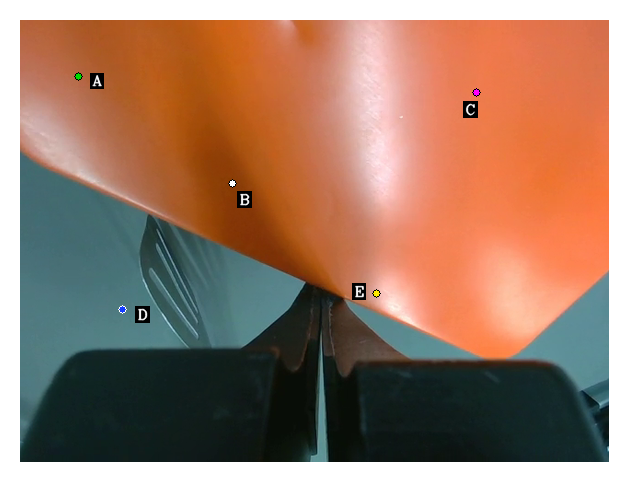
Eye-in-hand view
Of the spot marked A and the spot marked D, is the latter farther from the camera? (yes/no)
Yes.
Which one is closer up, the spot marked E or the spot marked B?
The spot marked B.
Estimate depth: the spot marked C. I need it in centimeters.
9.4 centimetres.
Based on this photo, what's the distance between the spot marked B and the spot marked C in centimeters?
6.9 centimetres.
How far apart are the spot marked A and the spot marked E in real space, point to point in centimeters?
10.1 centimetres.
